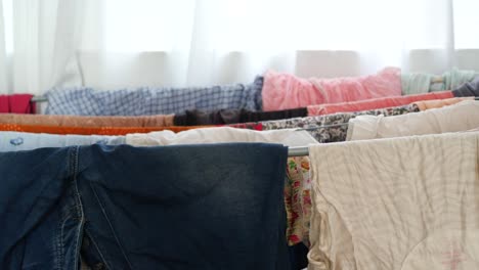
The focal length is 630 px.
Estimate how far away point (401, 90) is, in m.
1.375
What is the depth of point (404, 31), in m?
1.426
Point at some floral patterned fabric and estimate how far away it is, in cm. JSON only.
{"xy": [334, 123], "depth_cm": 123.4}
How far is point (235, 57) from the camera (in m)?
1.448
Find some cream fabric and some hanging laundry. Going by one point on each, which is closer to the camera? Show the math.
Cream fabric: pixel (222, 137), depth ~ 117.7 cm
Hanging laundry: pixel (154, 100), depth ~ 137.4 cm
Compare the depths: 117.7 < 137.4
Answer: cream fabric
